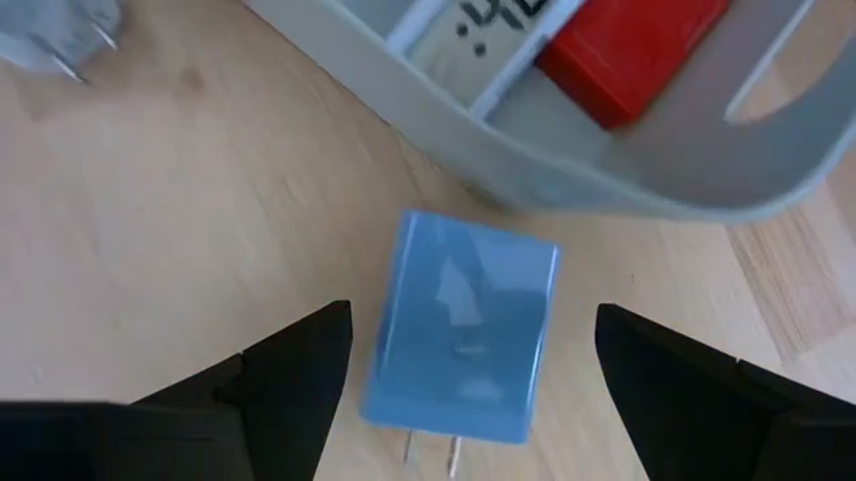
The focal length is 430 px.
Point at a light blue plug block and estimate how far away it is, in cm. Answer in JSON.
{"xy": [460, 328], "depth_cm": 11.5}
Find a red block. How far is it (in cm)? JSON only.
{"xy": [629, 54], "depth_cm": 13.2}
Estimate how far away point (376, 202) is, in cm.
14.0
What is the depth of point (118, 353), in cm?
12.7
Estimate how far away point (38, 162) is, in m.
0.13
